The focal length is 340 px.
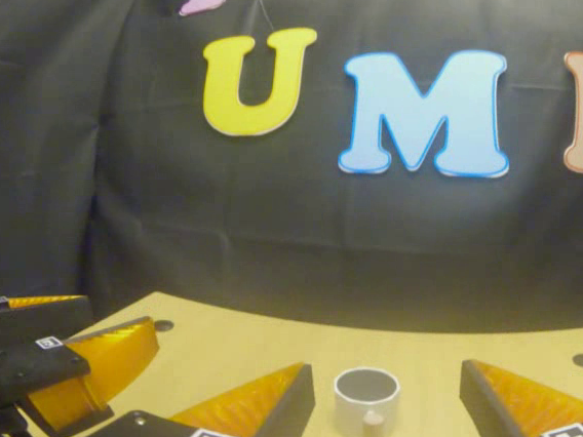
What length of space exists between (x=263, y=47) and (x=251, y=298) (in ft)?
2.346

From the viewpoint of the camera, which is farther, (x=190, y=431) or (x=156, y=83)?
(x=156, y=83)

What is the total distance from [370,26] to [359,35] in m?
0.038

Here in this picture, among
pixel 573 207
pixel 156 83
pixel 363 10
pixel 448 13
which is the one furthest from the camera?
pixel 156 83

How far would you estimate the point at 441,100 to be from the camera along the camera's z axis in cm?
58.7

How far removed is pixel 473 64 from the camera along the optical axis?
549 millimetres

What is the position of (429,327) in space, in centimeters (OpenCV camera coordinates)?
(28.8, 27.7, 63.9)

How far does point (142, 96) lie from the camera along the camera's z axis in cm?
85.0

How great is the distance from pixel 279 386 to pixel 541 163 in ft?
2.159

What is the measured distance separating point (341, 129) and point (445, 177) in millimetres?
254

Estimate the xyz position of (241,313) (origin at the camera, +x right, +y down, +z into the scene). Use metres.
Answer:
(-0.123, 0.239, 0.719)

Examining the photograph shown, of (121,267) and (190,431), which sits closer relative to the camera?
(190,431)

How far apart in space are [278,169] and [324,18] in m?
0.448

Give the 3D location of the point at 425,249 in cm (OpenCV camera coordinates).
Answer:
(27.0, 7.4, 62.9)

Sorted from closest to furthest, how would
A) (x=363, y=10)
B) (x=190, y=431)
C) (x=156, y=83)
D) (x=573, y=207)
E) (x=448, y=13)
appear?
(x=190, y=431) < (x=573, y=207) < (x=448, y=13) < (x=363, y=10) < (x=156, y=83)

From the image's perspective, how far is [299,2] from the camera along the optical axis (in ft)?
2.323

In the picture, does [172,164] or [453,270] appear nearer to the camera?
[453,270]

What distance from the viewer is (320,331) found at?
637mm

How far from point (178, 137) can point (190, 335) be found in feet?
1.832

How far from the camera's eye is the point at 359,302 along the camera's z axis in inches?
27.46

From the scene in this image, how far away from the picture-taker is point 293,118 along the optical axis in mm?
731

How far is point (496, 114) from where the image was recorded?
0.538m

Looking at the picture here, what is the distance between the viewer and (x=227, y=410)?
0.100 m
